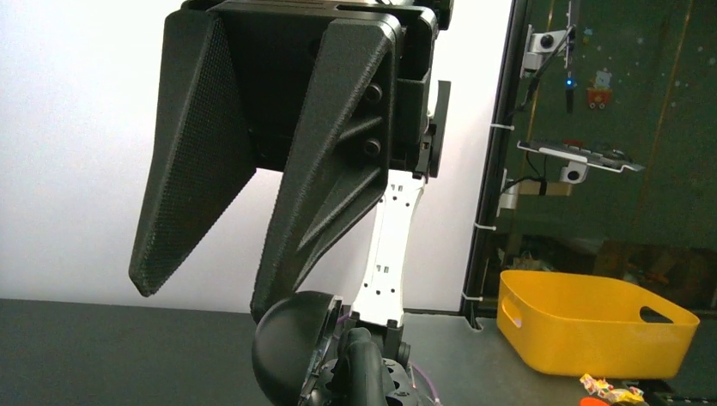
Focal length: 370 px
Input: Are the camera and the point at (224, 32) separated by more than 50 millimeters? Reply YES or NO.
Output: YES
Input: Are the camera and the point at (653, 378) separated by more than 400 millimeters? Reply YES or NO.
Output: YES
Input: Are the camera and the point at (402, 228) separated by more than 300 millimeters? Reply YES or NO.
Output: YES
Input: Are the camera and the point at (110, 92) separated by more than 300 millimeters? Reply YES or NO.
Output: YES
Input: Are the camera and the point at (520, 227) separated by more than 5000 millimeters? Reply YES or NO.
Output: NO
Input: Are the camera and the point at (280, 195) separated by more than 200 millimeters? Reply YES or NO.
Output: NO
